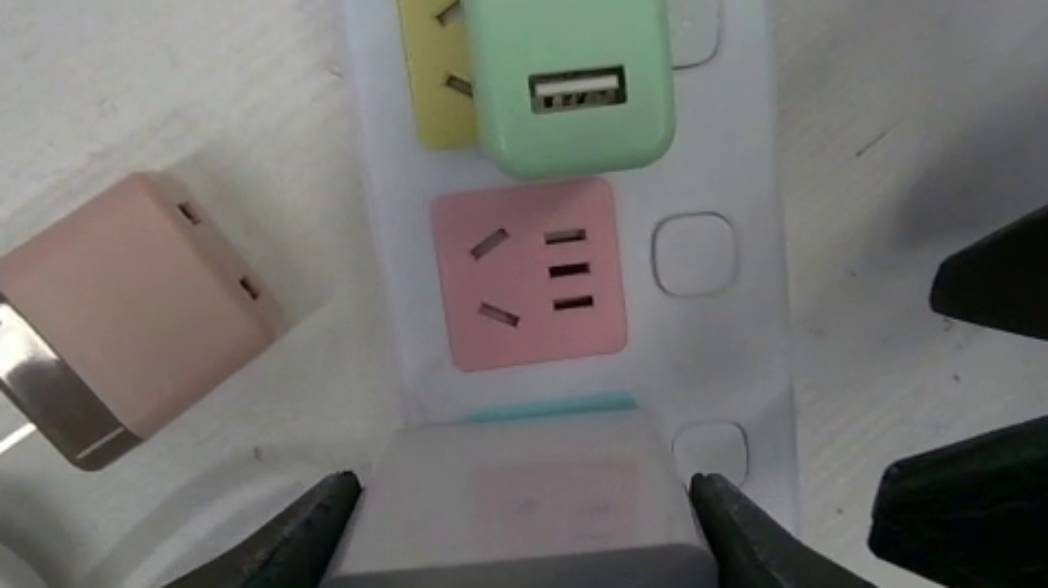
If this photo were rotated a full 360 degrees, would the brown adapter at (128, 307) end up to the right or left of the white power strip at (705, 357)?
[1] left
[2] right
[1] left
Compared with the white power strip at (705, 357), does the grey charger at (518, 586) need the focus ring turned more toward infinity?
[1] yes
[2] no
[2] no
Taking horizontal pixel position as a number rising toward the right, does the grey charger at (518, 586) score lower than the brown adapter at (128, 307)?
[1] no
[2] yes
[1] no
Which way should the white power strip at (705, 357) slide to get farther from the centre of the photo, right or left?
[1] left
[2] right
[2] right
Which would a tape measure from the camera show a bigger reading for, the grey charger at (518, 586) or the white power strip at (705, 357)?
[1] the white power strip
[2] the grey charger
[1] the white power strip
